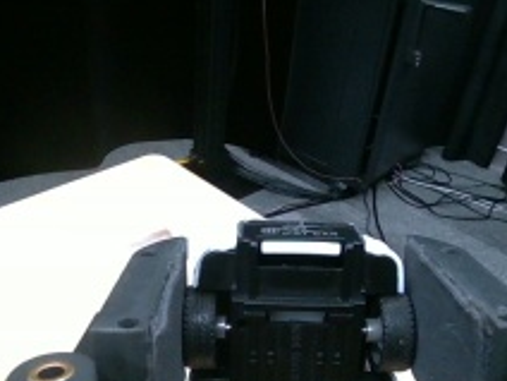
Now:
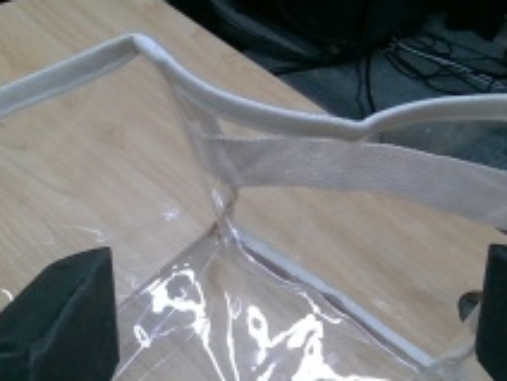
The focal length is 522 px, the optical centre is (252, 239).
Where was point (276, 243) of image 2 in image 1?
out of view
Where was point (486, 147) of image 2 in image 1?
[495, 268]
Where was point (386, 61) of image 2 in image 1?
[391, 192]
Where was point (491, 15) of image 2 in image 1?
[484, 146]
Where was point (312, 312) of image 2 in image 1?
out of view
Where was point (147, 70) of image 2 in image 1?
hidden
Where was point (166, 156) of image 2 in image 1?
hidden
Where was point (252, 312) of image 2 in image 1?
out of view
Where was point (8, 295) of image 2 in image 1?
out of view
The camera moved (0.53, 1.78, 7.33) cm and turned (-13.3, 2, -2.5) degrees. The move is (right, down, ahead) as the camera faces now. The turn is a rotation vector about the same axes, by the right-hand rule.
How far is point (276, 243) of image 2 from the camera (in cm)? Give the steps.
Same point in image 1: out of view, so can't triangulate
Estimated depth: about 38.2 cm
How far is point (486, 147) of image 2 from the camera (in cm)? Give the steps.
Same point in image 1: (495, 268)
Lens distortion: small
With the camera's turn undone = (495, 268) rotated by (13.3, -2, 2.5) degrees = (477, 157)
Shift in y = 157 - 147 = 10 px
Pixels from centre = 157 - 239 = -82 px
Depth = (focal length * move down - pixels from centre * move ahead) / shift = (522 * 1.78 - (-82) * 7.33) / 10 = (929.16 - (-601.06)) / 10 = 1530.22 / 10 = 153.0 cm
